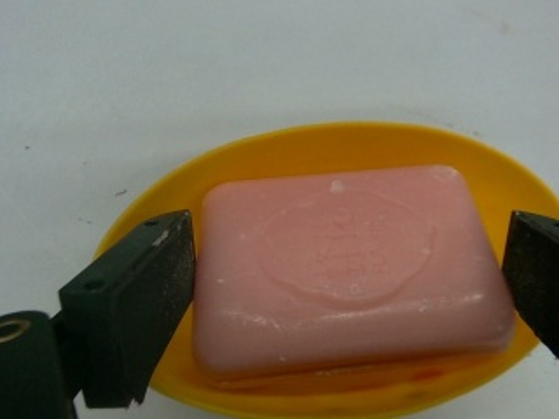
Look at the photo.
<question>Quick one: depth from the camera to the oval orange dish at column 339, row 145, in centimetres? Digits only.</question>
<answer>11.0</answer>
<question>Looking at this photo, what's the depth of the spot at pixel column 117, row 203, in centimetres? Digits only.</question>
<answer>15.8</answer>
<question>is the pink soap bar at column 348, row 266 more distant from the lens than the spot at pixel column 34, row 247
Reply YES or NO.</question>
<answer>NO</answer>
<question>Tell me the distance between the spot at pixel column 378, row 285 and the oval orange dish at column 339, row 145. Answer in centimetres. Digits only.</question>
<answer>4.2</answer>
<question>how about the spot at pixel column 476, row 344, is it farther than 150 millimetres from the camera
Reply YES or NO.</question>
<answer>NO</answer>
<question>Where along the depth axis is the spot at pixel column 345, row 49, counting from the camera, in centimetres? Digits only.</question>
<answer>18.8</answer>
